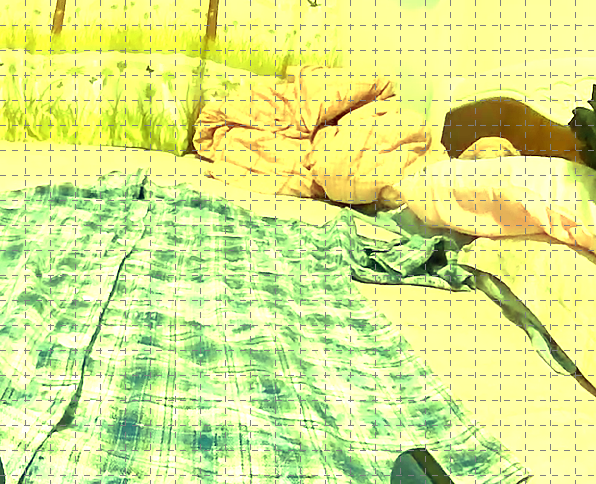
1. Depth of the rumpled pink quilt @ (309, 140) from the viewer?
1.153 m.
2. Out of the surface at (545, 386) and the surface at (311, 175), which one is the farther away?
The surface at (311, 175).
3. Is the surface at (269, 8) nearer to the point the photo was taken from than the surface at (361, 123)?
No.
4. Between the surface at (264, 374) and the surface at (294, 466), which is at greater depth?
The surface at (264, 374).
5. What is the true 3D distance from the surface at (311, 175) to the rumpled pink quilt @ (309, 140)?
0.097 m.
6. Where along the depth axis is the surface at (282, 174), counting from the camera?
1.118 m.
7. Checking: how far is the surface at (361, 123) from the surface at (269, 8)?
0.658 m.
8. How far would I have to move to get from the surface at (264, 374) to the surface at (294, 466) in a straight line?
0.094 m.
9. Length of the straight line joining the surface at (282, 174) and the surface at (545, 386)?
0.838 m.
